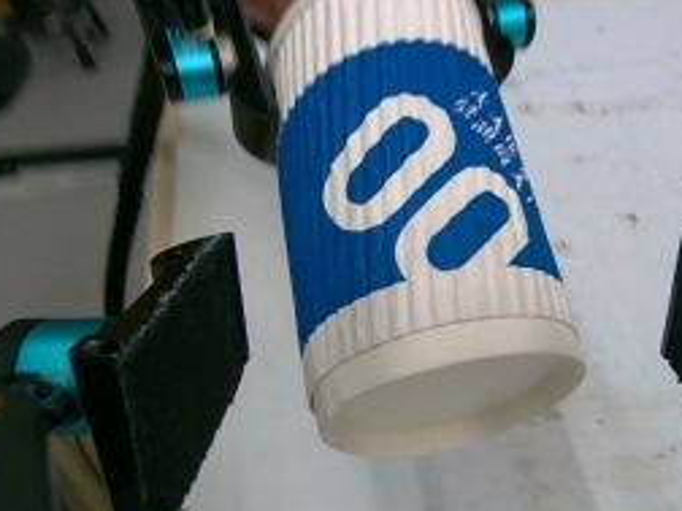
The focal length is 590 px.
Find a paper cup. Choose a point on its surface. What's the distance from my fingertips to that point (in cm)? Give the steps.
Where the fingertips would meet: pixel (455, 333), depth ≈ 11.2 cm
Paper cup: pixel (439, 333), depth ≈ 10.5 cm
Ahead = object depth - fingertip depth = 10.5 - 11.2 = -0.7 cm
Right of the fingertips ≈ -0.3 cm
Down from the fingertips ≈ 0.0 cm
Straight-line distance = √(ahead² + right² + down²) = √((-0.7)² + (-0.3)² + 0.0²) = 0.8 cm
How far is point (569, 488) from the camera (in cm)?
23.3
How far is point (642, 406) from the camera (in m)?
0.258
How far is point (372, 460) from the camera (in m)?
0.241
